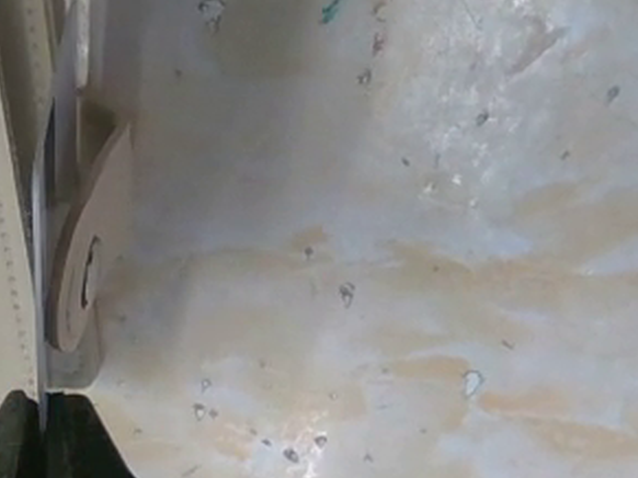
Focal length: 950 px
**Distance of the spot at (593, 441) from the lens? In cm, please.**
Looks like 19.4 cm.

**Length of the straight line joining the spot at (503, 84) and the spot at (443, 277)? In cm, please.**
My estimate is 3.6 cm.

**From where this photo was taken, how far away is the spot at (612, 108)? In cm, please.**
The spot at (612, 108) sits about 15.8 cm away.

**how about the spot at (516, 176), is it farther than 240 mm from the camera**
no

